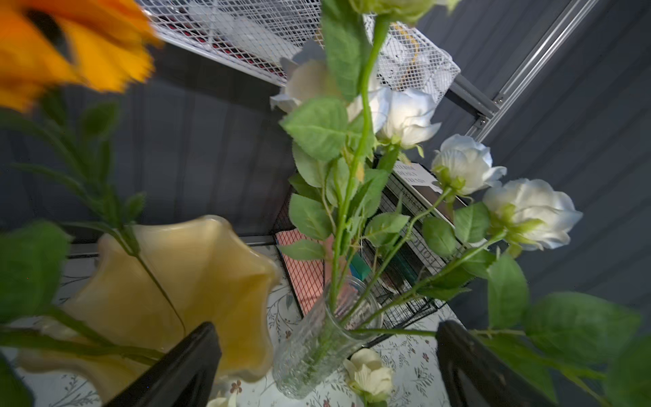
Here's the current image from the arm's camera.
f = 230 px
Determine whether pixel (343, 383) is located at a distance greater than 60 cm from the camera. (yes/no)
No
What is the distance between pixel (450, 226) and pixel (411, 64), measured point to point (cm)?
22.2
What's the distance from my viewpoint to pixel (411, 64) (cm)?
32.8
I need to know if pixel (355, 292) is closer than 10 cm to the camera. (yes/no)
No
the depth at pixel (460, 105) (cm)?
53.4
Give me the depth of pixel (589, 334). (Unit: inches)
5.6
